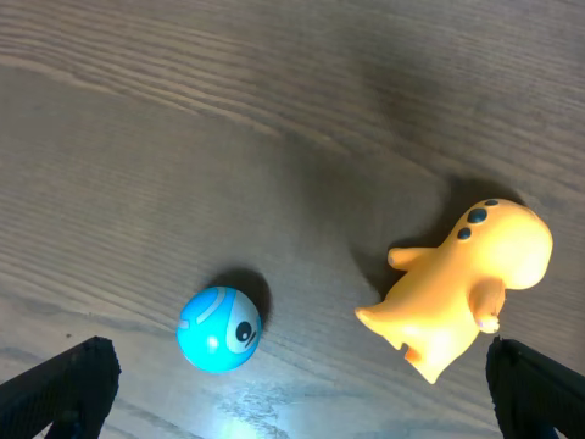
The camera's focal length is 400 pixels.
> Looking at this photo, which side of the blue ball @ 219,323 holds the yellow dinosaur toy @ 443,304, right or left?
right
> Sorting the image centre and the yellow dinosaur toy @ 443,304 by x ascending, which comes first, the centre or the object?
the centre
